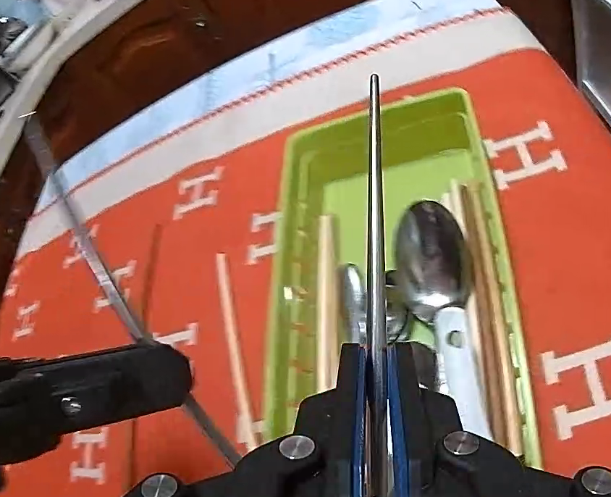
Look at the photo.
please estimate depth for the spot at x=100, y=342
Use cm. 35.8 cm
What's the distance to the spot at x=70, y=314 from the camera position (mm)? 402 mm
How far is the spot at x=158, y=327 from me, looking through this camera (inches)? 13.0 in
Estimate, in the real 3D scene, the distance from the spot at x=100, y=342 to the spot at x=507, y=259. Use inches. 13.1 in
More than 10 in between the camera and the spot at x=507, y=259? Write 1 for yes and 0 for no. 0
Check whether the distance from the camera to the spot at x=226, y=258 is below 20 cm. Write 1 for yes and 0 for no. 0
